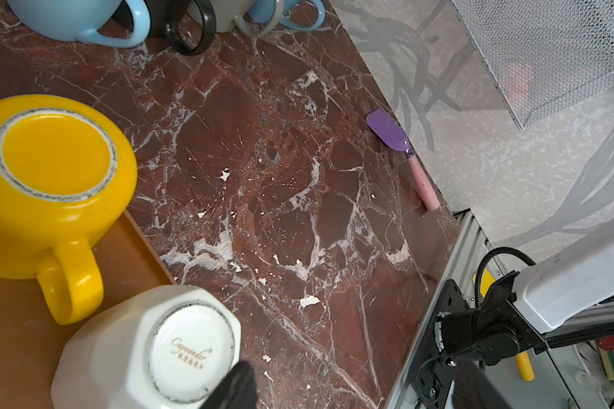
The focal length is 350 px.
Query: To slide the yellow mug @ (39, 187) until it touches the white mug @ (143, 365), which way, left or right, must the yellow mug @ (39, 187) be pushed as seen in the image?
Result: right
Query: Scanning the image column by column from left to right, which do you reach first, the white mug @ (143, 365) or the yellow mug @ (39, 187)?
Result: the yellow mug
